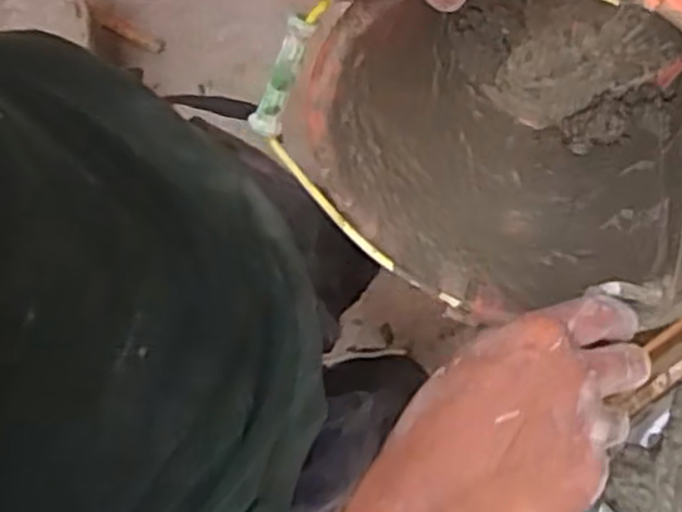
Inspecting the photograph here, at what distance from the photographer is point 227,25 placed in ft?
5.21

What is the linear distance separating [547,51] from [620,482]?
0.36 m

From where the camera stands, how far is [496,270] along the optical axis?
0.58 metres

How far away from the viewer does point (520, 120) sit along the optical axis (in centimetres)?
67.6

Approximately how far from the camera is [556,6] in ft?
1.97

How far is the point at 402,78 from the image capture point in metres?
0.59

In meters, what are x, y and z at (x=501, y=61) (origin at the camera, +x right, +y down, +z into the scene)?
(0.128, -0.156, 0.639)

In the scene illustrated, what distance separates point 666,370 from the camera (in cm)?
74.5

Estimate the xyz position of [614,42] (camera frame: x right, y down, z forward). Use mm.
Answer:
(215, -168, 607)

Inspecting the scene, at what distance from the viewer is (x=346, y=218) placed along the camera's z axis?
545 mm

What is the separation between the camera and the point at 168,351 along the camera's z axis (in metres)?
0.41

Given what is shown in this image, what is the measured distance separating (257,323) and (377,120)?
167 mm

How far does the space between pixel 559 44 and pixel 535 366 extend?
34.1cm

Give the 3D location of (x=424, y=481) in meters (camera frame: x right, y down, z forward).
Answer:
(0.037, 0.091, 0.358)

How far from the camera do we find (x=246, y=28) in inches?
62.23
